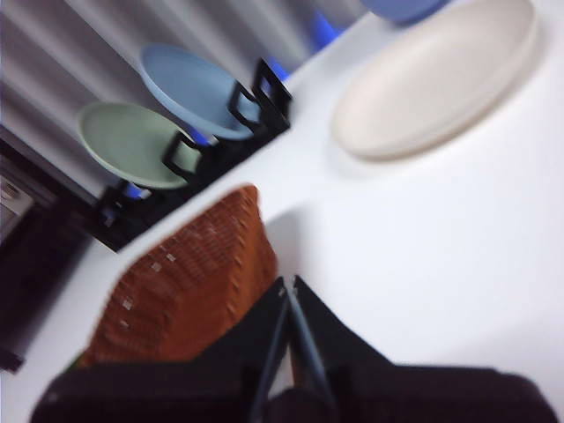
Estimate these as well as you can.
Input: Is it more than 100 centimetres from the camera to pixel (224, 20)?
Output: no
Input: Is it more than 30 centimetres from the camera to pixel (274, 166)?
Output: yes
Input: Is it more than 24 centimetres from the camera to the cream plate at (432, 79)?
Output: yes
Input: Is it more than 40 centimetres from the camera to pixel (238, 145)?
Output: yes
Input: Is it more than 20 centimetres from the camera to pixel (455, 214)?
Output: yes
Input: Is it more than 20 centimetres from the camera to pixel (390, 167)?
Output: yes
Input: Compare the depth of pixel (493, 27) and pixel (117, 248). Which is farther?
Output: pixel (117, 248)
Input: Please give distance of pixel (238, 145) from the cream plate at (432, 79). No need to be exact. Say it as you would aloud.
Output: thirty centimetres
